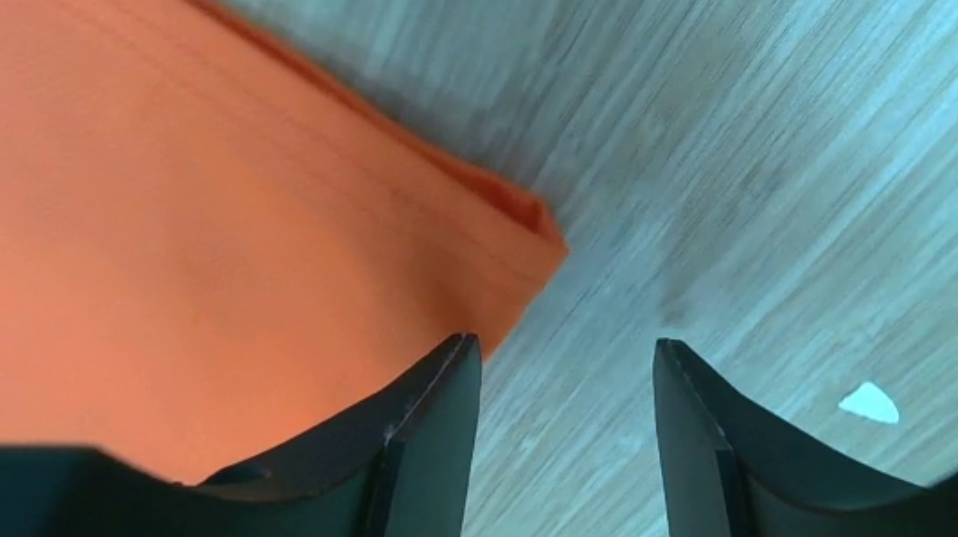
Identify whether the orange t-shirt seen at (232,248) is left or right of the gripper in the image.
left
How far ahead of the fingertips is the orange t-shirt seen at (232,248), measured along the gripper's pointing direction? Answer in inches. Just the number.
1.1
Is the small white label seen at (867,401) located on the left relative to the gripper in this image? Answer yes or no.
No.
